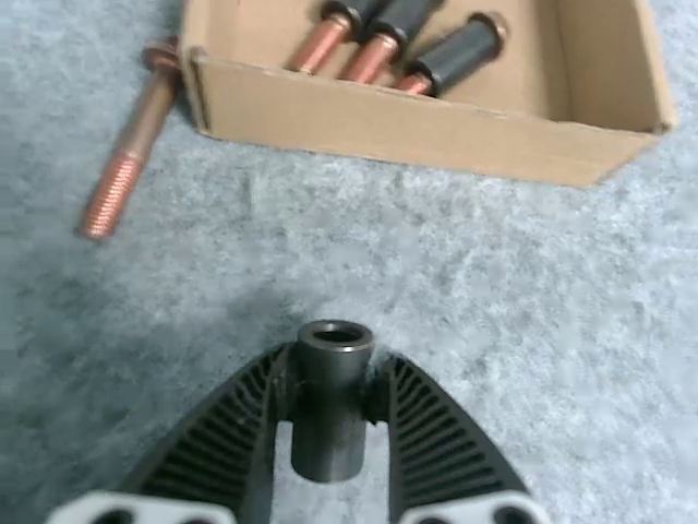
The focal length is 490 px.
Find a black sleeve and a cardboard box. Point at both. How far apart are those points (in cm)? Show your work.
Black sleeve: at (329, 399), depth ≈ 11.2 cm
Cardboard box: at (414, 121), depth ≈ 15.8 cm
Difference across the image ≈ 8.0 cm
Depth difference = 15.8 − 11.2 = 4.6 cm
Distance = √(difference across the image² + depth difference²) = √(8.0² + 4.6²) = 9.2 cm
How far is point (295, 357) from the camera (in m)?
0.115
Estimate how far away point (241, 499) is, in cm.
7.7
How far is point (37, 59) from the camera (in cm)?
17.1
